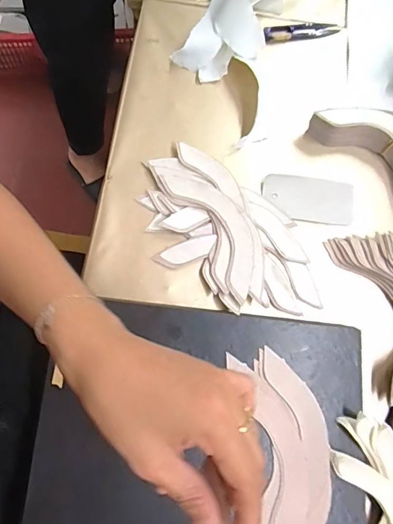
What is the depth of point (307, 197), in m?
0.468
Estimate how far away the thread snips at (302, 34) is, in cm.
53.9
